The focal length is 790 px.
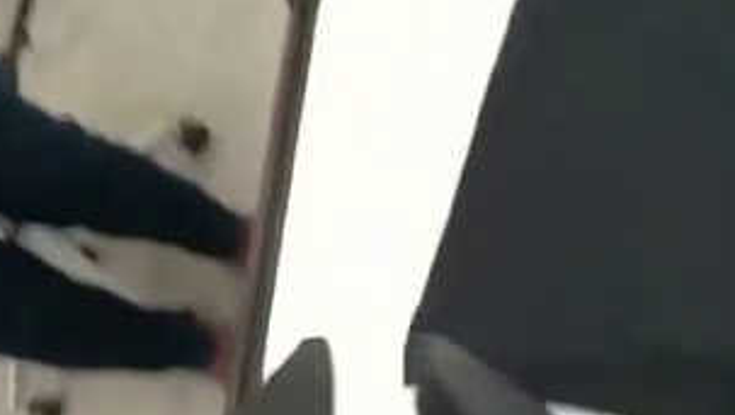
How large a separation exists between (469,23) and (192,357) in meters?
1.00

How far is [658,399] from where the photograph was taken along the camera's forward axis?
0.25 meters

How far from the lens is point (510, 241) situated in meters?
0.29

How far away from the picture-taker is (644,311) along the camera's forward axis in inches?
10.22

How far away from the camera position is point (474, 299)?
294 mm

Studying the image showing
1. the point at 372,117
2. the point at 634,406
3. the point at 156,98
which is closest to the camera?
the point at 634,406

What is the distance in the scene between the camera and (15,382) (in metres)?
1.56

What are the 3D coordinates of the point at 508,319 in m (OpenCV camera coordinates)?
(0.049, 0.040, 0.284)

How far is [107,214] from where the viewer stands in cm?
98.6

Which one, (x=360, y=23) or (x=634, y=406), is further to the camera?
(x=360, y=23)

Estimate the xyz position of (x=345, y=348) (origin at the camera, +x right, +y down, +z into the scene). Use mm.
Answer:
(-9, 57, 317)

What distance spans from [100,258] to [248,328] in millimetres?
1230

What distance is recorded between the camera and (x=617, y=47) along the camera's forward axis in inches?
11.91

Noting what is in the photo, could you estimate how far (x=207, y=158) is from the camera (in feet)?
4.85

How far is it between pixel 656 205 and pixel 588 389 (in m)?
0.07

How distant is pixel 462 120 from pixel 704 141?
9.5 centimetres

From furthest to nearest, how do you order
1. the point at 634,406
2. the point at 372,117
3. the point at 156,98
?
the point at 156,98 > the point at 372,117 > the point at 634,406

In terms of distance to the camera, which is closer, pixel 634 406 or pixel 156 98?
pixel 634 406

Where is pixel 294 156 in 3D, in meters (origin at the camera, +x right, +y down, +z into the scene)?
(-0.035, -0.023, 0.365)

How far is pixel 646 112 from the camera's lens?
0.941 feet

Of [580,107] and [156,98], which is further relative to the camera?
[156,98]

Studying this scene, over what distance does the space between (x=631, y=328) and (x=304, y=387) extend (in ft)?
0.65

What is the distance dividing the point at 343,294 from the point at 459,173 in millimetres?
68
